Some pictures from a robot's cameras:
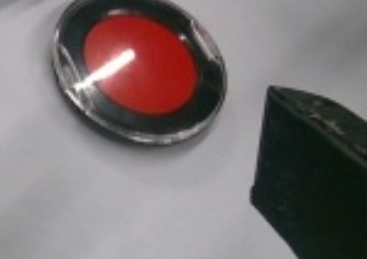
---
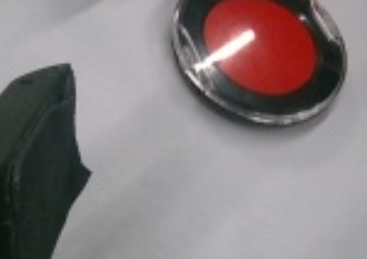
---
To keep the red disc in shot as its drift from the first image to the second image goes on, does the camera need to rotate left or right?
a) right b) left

a

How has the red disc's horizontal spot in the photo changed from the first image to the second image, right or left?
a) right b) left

a

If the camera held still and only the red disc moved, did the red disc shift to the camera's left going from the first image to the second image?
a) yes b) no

b

